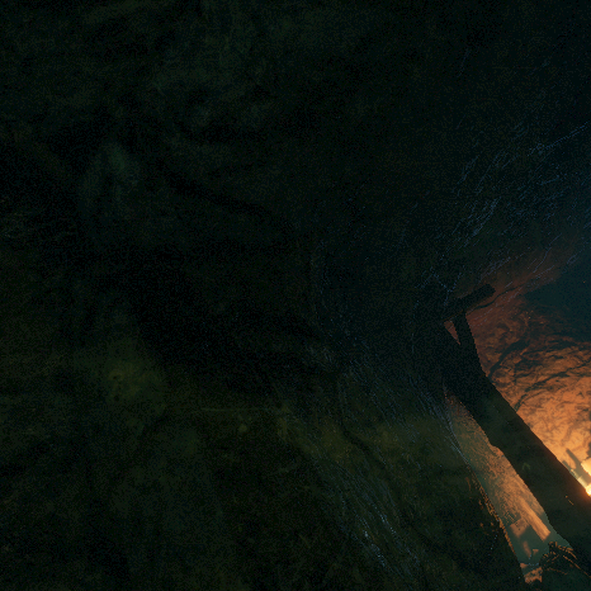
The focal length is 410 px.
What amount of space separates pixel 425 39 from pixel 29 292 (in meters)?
3.58

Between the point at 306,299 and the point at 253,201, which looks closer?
the point at 253,201

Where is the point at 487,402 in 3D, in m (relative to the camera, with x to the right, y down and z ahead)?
(2.78, 1.54, 5.55)

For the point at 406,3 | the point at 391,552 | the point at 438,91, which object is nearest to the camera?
the point at 391,552

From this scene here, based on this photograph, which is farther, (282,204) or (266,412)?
(282,204)

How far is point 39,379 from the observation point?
123 inches

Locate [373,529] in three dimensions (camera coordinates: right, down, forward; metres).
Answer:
(0.55, 1.62, 2.75)

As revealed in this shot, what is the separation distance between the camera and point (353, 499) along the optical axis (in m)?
2.84

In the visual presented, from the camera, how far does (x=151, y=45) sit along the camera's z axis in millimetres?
3110

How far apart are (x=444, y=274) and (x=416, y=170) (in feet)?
7.97

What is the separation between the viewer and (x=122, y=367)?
301cm

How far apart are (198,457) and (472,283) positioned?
20.3ft

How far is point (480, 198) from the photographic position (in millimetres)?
5127

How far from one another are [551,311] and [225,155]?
9128 mm

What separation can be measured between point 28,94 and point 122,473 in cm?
265

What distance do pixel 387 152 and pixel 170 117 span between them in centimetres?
197

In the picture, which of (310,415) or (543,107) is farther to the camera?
(543,107)

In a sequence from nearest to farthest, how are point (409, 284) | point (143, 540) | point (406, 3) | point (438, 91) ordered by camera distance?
point (143, 540) < point (406, 3) < point (438, 91) < point (409, 284)

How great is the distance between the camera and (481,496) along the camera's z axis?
432cm

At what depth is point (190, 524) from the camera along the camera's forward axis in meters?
2.33

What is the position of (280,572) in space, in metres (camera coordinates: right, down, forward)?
(-0.07, 1.47, 2.16)

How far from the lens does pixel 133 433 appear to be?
9.07 ft

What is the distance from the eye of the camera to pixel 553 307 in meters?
9.24
